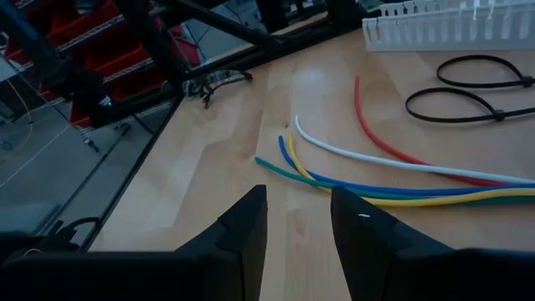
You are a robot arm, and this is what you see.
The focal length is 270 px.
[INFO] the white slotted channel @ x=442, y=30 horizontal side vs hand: right
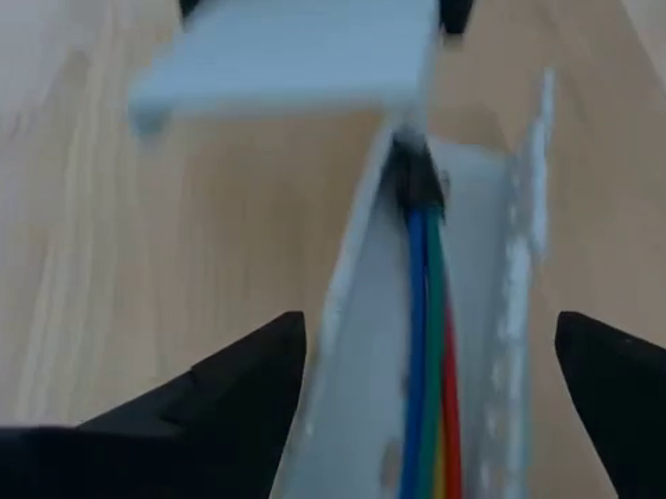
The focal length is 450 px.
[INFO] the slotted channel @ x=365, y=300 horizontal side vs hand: left
